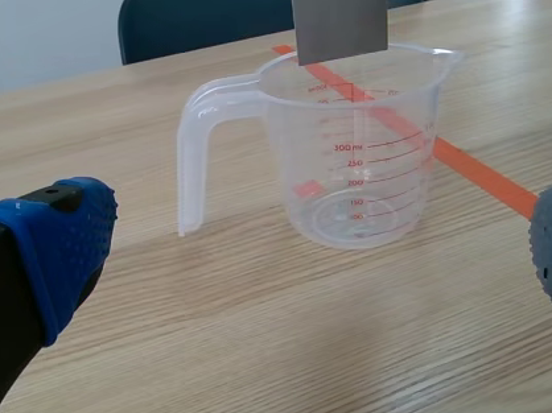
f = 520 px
<question>Let me know the depth of the point at (355, 363). Measure in inches. Answer in a sentence.</question>
<answer>In camera coordinates, the point at (355, 363) has a depth of 8.3 inches.</answer>
<question>Measure how far the point at (209, 409) and the point at (172, 123) are from each other. Measure in inches. Answer in a sentence.</question>
<answer>Going straight from the point at (209, 409) to the point at (172, 123) covers 12.0 inches.</answer>
<question>What's the distance to the point at (299, 160) from the camera position? Measure in inches. Answer in a sentence.</question>
<answer>In this image, the depth of the point at (299, 160) is roughly 9.6 inches.</answer>
<question>Which one's nearer, the point at (102, 169) or the point at (48, 140)? Answer in a sentence.</question>
<answer>Of the point at (102, 169) and the point at (48, 140), nearest the camera position is the point at (102, 169).</answer>
<question>distance from the point at (48, 140) to the point at (102, 169)? Measure in inches. Answer in a sentence.</question>
<answer>The distance separating the point at (48, 140) and the point at (102, 169) is roughly 3.9 inches.</answer>
<question>Looking at this photo, what's the depth of the point at (172, 123)? Measure in inches. Answer in a sentence.</question>
<answer>As far as I can tell, the point at (172, 123) is 17.9 inches from the camera.</answer>
